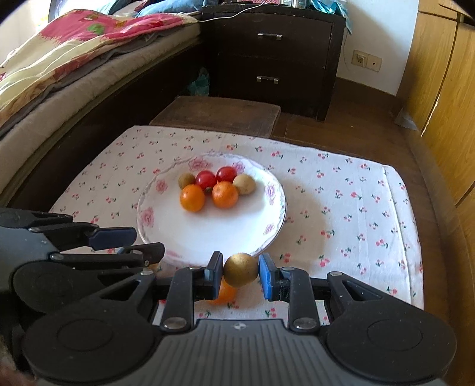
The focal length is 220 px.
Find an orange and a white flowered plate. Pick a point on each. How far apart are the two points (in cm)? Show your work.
Orange: at (225, 192), depth ~ 27.8 cm
White flowered plate: at (246, 228), depth ~ 27.4 cm
Difference in the image plane ~ 5.2 cm
Depth difference = 27.8 - 27.4 = 0.4 cm
Distance = sqrt(difference in the image plane**2 + depth difference**2) = sqrt(5.2**2 + 0.4**2) = 5.2 cm
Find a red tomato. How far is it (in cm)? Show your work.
Pixel: (226, 173)
Edge pixels: (216, 172), (236, 175)
Size in the image = sqrt((236 - 216)**2 + (175 - 172)**2) = 20 px
True size ~ 2.7 cm
Depth = focal length * true size / size in the image = 220 * 2.7 / 20 = 29.7 cm
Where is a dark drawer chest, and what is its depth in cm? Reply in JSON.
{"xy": [272, 54], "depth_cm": 72.7}
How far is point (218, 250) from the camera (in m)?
0.256
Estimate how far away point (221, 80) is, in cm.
87.2
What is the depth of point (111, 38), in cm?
35.9
